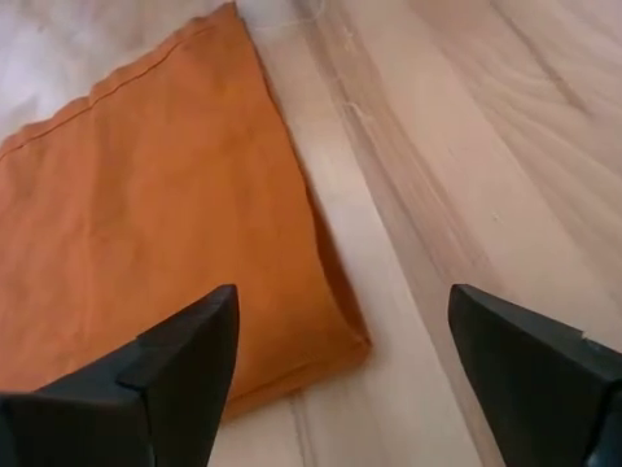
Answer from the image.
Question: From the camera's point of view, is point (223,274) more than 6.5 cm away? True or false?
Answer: true

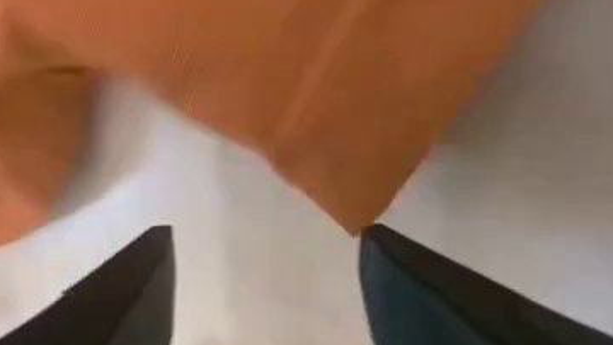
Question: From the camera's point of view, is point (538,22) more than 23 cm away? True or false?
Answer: false

